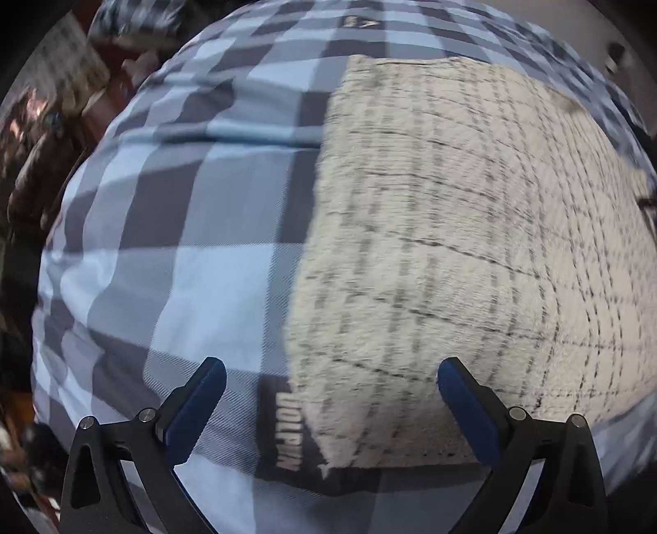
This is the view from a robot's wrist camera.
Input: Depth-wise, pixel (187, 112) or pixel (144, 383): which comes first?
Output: Pixel (144, 383)
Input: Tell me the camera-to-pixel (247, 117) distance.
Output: About 17.5cm
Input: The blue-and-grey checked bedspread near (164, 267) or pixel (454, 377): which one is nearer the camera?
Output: Pixel (454, 377)
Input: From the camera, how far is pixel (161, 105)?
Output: About 20.9cm
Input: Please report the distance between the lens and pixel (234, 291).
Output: About 14.7cm
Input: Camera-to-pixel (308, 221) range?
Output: About 15.3cm
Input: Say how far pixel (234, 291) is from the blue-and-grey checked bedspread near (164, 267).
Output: About 6.6cm
